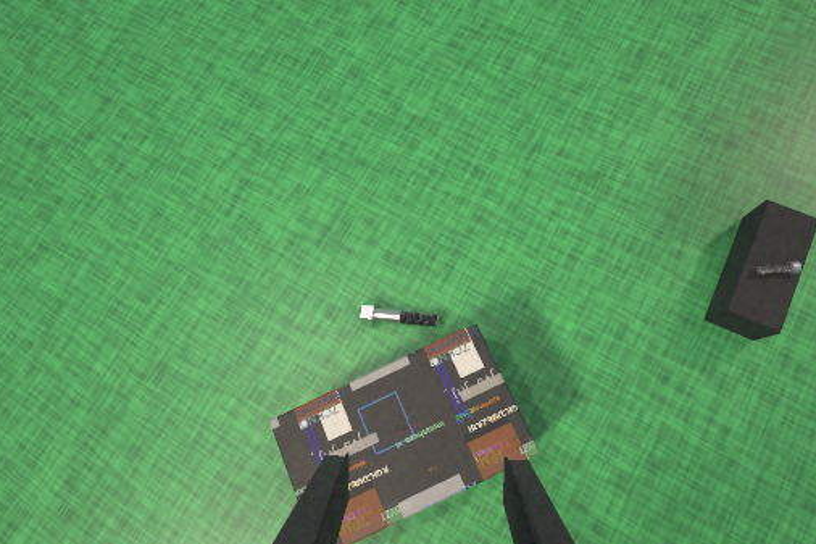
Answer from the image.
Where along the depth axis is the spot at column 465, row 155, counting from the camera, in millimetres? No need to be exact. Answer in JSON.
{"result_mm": 347}
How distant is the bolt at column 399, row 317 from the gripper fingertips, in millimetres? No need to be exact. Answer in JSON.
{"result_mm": 197}
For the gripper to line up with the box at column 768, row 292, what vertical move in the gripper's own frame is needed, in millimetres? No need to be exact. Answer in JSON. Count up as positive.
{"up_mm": 17}
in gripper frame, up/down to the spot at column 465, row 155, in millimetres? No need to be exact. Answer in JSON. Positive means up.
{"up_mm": 94}
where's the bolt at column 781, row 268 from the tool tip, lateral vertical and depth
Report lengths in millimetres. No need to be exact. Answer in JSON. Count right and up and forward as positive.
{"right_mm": 176, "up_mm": 30, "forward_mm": 165}
